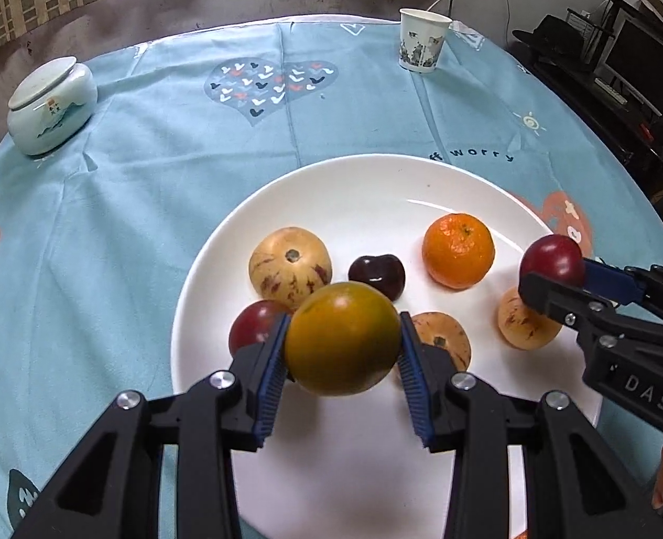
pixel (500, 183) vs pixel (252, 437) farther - pixel (500, 183)
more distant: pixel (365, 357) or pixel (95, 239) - pixel (95, 239)
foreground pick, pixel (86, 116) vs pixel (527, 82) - pixel (86, 116)
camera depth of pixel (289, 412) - 158 millimeters
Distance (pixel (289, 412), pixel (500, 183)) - 257 millimeters
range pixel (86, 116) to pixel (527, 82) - 624 millimeters
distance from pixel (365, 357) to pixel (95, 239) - 231 millimeters
